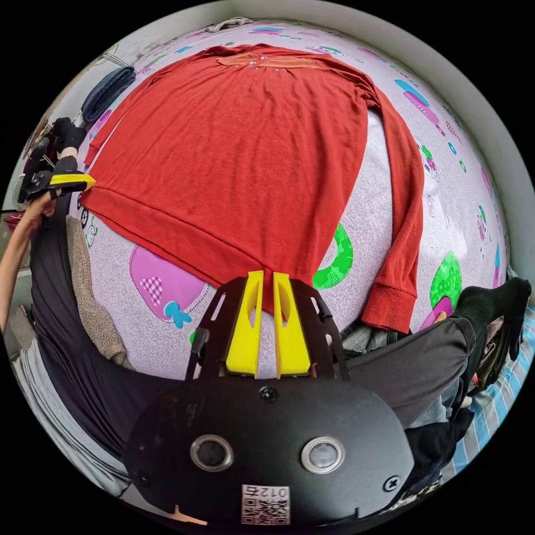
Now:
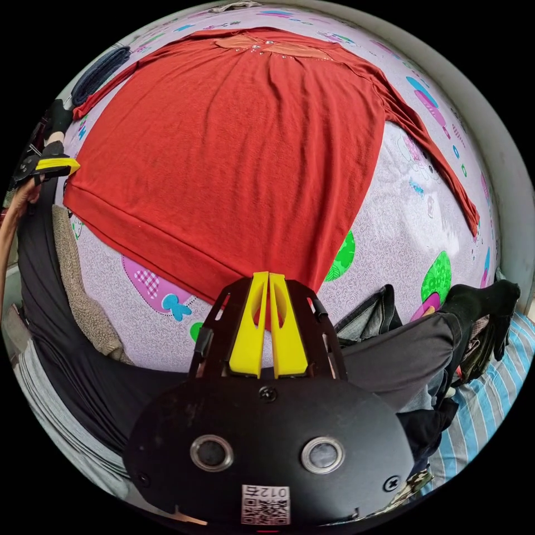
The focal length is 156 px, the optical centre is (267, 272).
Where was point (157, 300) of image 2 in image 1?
[160, 307]
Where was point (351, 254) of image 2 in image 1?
[350, 259]
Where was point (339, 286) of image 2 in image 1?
[338, 293]
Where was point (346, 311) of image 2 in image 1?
[349, 320]
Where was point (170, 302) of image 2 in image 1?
[172, 309]
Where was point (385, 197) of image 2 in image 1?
[381, 200]
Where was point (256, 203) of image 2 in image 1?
[250, 213]
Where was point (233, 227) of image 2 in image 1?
[229, 236]
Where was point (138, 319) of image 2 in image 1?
[142, 325]
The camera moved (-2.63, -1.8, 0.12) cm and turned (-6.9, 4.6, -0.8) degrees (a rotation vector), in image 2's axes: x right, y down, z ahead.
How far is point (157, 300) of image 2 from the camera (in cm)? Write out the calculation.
Same point in image 1: (160, 307)
Lens distortion: too large to triangulate
Depth: about 25.2 cm
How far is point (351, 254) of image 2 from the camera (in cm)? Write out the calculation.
Same point in image 1: (350, 259)
Lens distortion: too large to triangulate
Depth: about 24.6 cm
